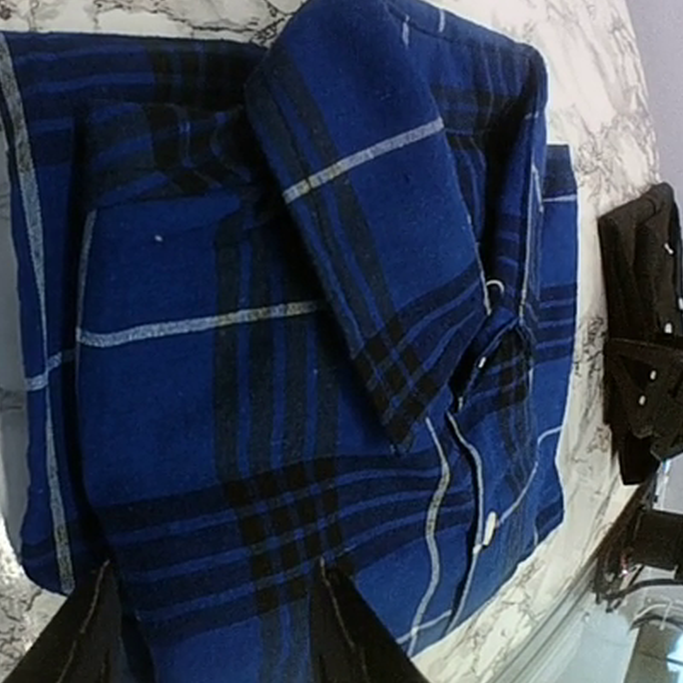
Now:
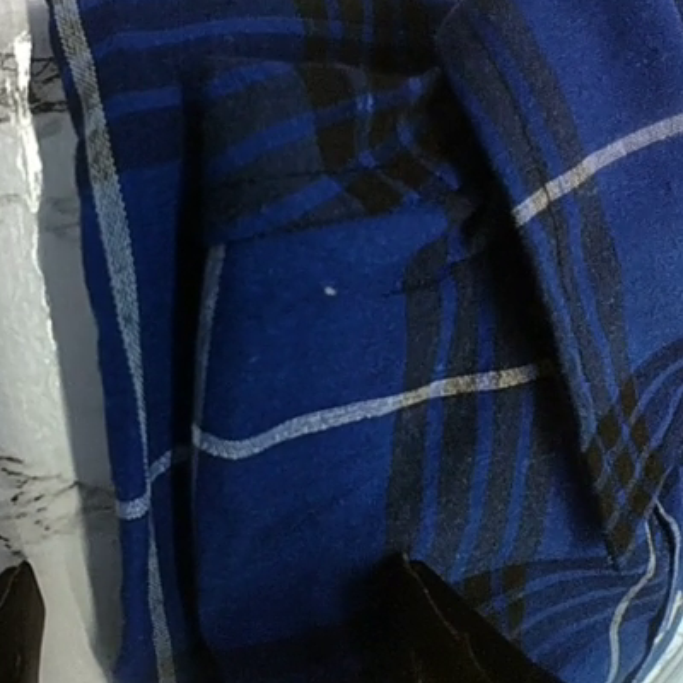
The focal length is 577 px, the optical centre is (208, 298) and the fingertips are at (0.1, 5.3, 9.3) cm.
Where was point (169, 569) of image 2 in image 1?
[61, 445]
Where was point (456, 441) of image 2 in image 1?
[259, 353]
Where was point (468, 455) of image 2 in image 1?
[268, 362]
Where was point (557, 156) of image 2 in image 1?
[317, 159]
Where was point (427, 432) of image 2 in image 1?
[238, 346]
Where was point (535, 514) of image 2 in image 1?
[329, 413]
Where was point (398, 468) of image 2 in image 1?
[219, 372]
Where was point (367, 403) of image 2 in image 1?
[192, 321]
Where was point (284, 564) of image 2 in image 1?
[142, 439]
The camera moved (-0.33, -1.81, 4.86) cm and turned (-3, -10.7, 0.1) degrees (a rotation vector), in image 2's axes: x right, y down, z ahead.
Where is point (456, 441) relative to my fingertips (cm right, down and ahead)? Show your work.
Match in image 1: (259, 353)
Lens distortion: too large to triangulate
Estimated depth ≈ 8.8 cm
Right of the camera ≈ 4.1 cm
Down from the camera ≈ 2.4 cm
Offset = (right, down, depth) - fingertips = (4.1, 2.4, 8.8) - (0.1, 5.3, 9.3) = (4.0, -2.9, -0.5) cm
Would closing now pinch that exact spot? no
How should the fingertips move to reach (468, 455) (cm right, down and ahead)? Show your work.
Match in image 1: (268, 362)
Lens distortion: too large to triangulate
Estimated depth ≈ 8.9 cm
Right of the camera ≈ 4.4 cm
Down from the camera ≈ 2.7 cm
Offset = (right, down, depth) - fingertips = (4.4, 2.7, 8.9) - (0.1, 5.3, 9.3) = (4.3, -2.6, -0.4) cm
Would closing now pinch that exact spot? no
